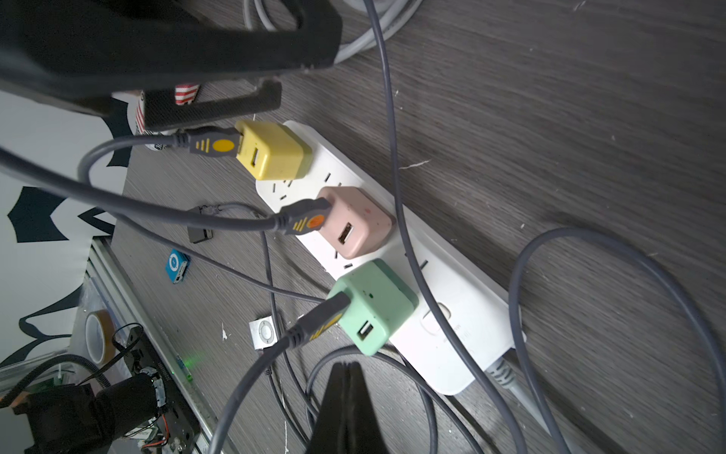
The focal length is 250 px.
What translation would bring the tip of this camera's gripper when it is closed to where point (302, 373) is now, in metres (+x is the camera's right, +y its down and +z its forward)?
(-0.049, 0.086, 0.164)

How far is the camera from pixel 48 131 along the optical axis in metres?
0.378

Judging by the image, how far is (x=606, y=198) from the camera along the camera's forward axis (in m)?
0.145

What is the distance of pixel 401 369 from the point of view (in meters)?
0.197

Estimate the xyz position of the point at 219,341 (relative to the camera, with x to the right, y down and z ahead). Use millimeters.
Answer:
(-164, 132, 322)

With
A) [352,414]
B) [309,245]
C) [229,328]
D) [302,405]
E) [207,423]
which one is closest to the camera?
[352,414]

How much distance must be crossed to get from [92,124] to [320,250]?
47.8 centimetres

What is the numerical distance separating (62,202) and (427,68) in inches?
23.95

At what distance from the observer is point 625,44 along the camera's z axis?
13.9cm

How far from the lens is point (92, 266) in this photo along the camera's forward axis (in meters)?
0.501

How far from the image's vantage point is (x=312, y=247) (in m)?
0.211

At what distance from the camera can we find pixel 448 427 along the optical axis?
19.2 centimetres

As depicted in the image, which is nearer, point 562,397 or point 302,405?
point 562,397

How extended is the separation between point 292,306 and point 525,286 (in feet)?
0.664

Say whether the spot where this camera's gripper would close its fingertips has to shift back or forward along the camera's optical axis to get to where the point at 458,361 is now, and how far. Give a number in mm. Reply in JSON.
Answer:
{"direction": "forward", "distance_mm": 64}

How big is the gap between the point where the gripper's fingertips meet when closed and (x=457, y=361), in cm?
9.7

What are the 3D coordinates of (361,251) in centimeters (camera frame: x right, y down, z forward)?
(0.7, 1.2, 14.5)

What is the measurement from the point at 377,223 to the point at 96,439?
42.0 cm

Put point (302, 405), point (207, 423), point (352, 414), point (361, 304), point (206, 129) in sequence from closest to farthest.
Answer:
1. point (352, 414)
2. point (361, 304)
3. point (206, 129)
4. point (302, 405)
5. point (207, 423)

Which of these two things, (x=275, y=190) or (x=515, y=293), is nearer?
(x=515, y=293)

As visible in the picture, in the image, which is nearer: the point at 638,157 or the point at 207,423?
the point at 638,157

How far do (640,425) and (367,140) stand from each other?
238 mm

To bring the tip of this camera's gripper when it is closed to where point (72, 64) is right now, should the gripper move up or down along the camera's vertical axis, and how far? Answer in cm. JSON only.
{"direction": "up", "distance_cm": 8.2}

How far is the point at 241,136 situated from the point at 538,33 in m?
0.197

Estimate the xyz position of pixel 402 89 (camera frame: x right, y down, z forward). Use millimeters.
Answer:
(41, -102, 199)

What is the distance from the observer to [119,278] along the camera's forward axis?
17.66 inches

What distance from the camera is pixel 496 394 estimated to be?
13.5 centimetres
